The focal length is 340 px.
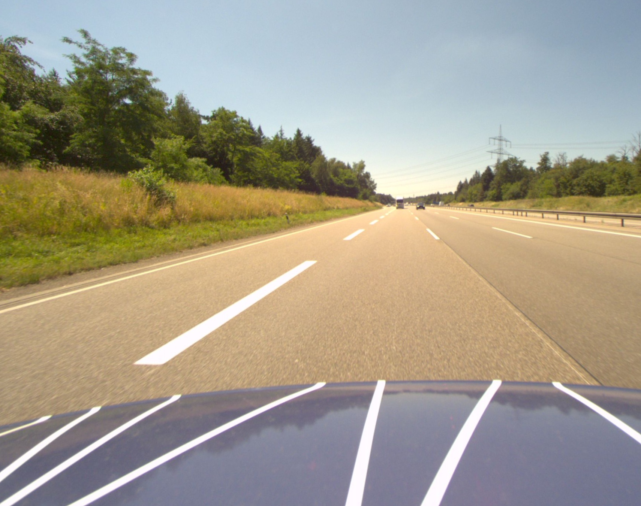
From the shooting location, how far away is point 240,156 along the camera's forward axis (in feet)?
192

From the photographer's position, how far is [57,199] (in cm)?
1228

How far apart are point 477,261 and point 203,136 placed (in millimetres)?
51270

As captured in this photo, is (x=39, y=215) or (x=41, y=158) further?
(x=41, y=158)

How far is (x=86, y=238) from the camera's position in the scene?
11895 millimetres

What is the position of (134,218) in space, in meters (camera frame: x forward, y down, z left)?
(14.59, -1.46, 6.89)

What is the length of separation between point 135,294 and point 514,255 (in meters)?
9.54

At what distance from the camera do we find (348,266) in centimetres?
934

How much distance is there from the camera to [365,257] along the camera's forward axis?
414 inches

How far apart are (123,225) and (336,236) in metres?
8.91

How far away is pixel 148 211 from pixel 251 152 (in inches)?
1659

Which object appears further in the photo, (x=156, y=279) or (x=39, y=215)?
(x=39, y=215)

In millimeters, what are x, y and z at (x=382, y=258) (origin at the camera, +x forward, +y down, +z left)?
(10123, 165, -1940)

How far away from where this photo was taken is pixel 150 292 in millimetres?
7767

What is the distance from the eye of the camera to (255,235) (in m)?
18.8

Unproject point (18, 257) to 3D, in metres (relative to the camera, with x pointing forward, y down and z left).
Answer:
(9.81, -0.02, 7.08)

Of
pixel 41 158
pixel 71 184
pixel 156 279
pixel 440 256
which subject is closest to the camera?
pixel 156 279

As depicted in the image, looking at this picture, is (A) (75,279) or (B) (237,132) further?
(B) (237,132)

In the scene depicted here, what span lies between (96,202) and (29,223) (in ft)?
10.1

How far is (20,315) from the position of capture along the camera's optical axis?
23.1 ft

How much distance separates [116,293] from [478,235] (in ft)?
44.5

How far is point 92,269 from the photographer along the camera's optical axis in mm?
9904

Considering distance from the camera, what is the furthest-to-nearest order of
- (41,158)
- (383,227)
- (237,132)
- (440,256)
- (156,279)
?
(237,132)
(41,158)
(383,227)
(440,256)
(156,279)
